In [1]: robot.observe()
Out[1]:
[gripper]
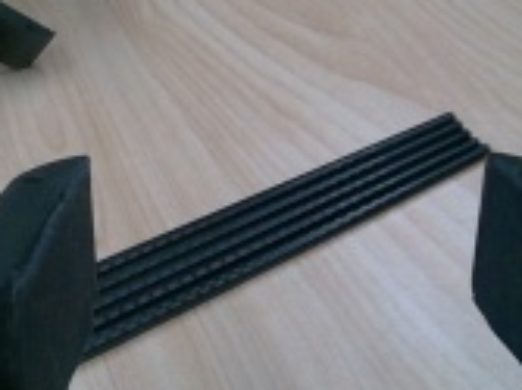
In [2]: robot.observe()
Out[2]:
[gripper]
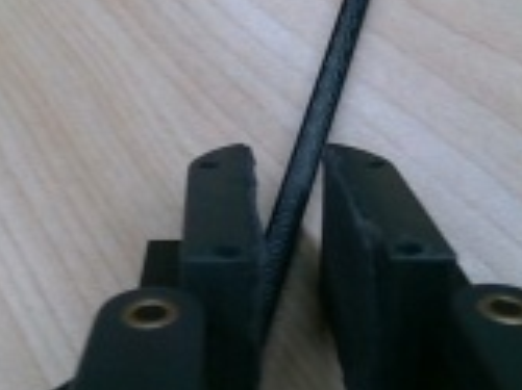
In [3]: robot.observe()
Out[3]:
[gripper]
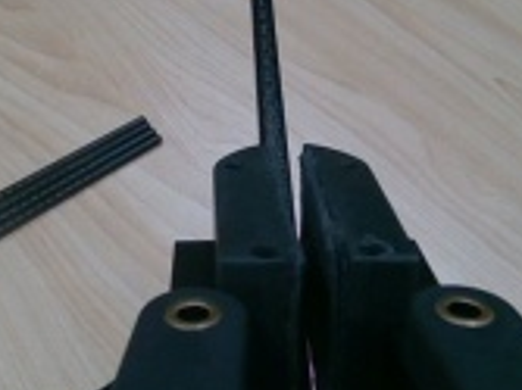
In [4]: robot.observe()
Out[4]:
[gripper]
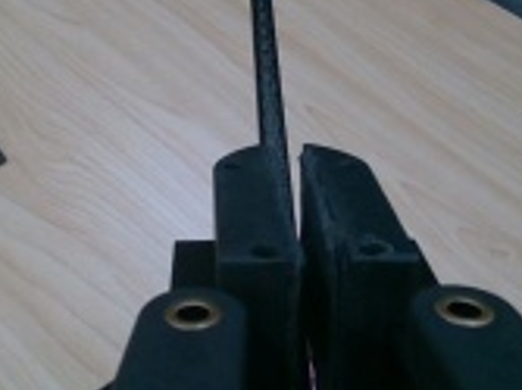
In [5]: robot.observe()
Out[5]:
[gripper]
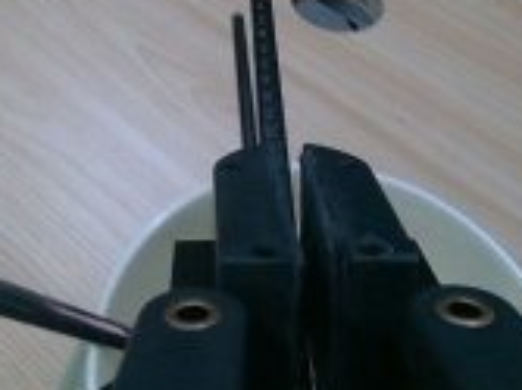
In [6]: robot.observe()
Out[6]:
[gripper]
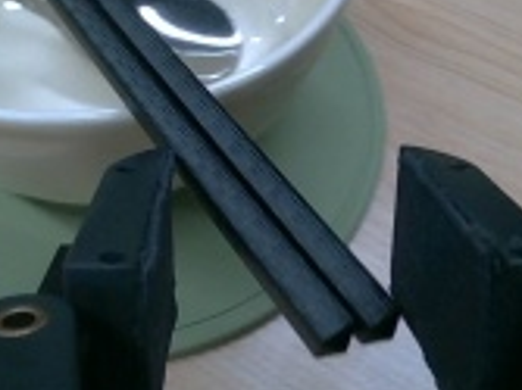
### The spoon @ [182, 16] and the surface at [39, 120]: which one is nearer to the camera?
The surface at [39, 120] is closer to the camera.

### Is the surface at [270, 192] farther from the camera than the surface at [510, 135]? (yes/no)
No

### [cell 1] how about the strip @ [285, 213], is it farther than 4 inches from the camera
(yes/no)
Yes

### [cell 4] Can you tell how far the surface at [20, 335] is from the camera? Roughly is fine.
The depth is 12 inches.

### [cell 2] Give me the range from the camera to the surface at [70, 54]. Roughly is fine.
The depth is 5 inches.

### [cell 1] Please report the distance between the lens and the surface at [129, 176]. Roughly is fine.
It's about 10 inches away.

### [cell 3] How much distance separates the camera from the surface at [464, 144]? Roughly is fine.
The camera is 13 inches from the surface at [464, 144].

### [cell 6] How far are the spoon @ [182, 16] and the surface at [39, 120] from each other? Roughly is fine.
My estimate is 3 inches.

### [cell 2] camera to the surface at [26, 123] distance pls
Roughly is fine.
I'd say 5 inches.

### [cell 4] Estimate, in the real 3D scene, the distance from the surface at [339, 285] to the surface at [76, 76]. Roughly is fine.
roughly 14 inches

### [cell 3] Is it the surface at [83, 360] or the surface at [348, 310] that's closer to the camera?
The surface at [348, 310] is closer.

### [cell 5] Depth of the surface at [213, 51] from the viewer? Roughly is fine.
Maybe 13 inches.

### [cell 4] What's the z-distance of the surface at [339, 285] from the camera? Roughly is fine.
That's 3 inches.

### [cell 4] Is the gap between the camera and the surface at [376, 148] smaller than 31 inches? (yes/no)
Yes

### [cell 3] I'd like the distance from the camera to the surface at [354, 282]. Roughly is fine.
Roughly 3 inches.

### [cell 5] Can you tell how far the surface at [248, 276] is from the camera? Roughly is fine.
The camera is 3 inches from the surface at [248, 276].

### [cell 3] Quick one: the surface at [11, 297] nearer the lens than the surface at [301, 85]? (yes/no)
Yes

